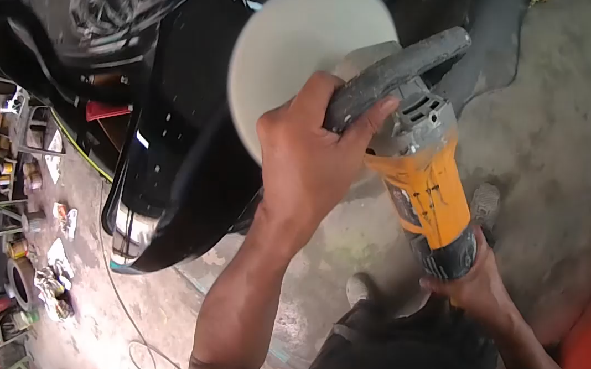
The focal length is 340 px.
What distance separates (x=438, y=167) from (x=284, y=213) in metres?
0.160

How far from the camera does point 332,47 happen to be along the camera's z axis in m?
0.353

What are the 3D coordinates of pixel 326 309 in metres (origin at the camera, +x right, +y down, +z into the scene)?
(0.123, 0.569, 1.488)

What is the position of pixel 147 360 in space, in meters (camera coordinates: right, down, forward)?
(-1.202, 1.302, 2.192)

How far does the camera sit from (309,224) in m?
0.264

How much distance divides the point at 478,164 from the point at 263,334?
1146 millimetres

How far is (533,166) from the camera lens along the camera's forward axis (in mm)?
1102

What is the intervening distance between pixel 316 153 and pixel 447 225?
19.5cm

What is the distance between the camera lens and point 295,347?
5.154 ft

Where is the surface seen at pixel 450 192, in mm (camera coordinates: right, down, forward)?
(160, 9, 330)

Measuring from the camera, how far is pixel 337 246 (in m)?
1.470

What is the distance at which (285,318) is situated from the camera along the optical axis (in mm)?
1596

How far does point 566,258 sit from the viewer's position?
1066mm

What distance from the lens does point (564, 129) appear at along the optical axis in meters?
1.041

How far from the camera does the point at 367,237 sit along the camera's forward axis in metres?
1.339

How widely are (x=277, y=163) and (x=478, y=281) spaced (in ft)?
0.951
